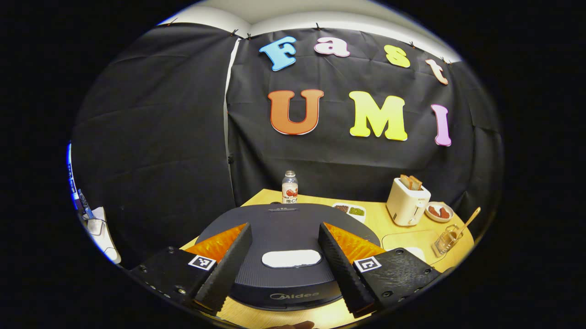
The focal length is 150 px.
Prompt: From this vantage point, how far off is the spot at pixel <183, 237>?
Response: 0.603 m

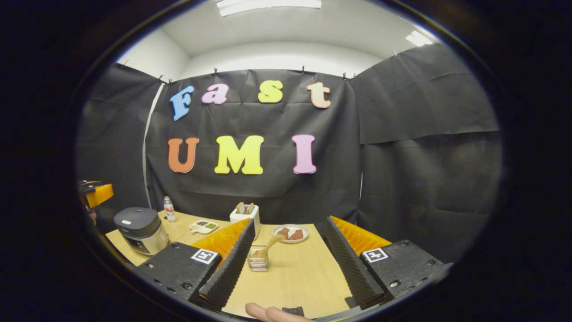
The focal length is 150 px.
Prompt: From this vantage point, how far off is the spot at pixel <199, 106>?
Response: 0.969 m

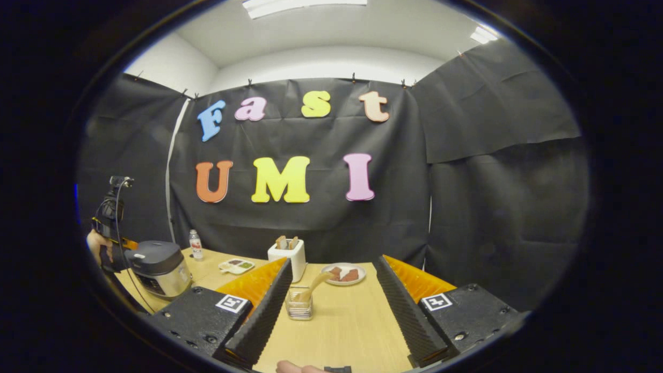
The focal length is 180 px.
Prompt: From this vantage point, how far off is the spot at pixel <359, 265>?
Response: 0.822 m

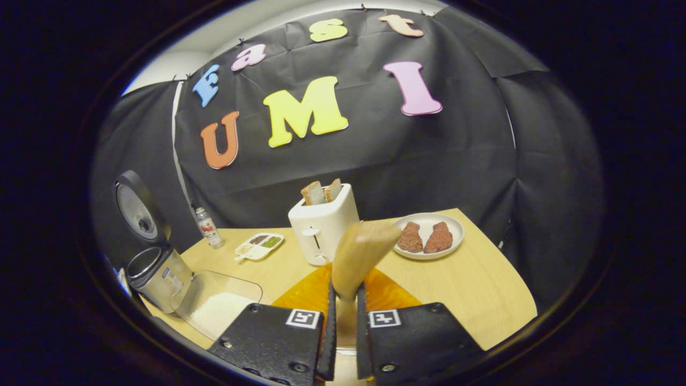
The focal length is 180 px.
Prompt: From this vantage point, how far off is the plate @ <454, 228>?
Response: 0.408 m

